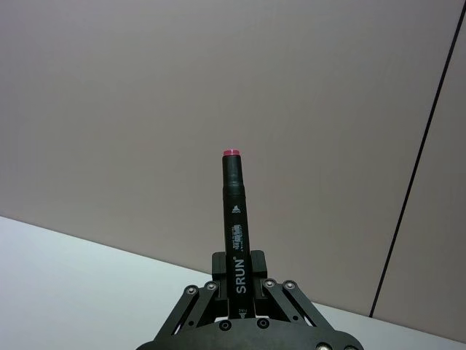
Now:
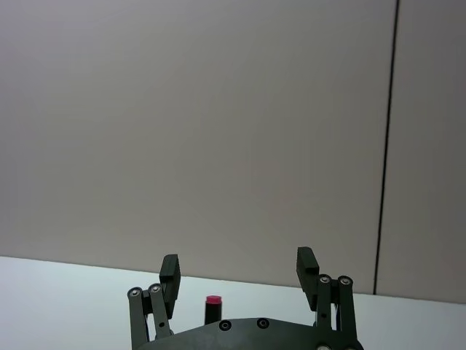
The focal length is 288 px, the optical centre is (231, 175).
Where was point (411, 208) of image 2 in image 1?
[424, 239]
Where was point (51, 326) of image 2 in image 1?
[40, 295]
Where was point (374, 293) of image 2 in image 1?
[370, 316]
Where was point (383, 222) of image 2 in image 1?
[393, 248]
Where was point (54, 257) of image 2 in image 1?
[50, 225]
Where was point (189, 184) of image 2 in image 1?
[204, 176]
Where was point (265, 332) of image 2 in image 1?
on the gripper
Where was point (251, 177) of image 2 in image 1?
[269, 180]
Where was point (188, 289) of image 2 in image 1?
[184, 281]
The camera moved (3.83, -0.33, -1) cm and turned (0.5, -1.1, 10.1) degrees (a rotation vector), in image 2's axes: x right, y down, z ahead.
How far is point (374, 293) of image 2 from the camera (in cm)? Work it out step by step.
Same point in image 1: (370, 316)
Lens distortion: small
With the camera's turn undone = (370, 316) rotated by (-0.5, 1.1, -10.1) degrees = (401, 293)
Disparity in x = 401 - 374 = 27 px
Pixels from centre = 401 - 231 = 170 px
Depth = (focal length · move right - pixels from centre · move ahead) / disparity = (288 · 3.83 - 170 · (-1)) / 27 = (1103.04 - (-170)) / 27 = 1273.04 / 27 = 47.1 cm
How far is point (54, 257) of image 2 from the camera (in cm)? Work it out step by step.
Same point in image 1: (50, 225)
Lens distortion: small
With the camera's turn undone = (50, 225) rotated by (-0.5, 1.1, -10.1) degrees = (69, 257)
Disparity in x = 69 - 54 = 15 px
Pixels from centre = 69 - 231 = -162 px
Depth = (focal length · move right - pixels from centre · move ahead) / disparity = (288 · 3.83 - (-162) · (-1)) / 15 = (1103.04 - 162) / 15 = 941.04 / 15 = 62.7 cm
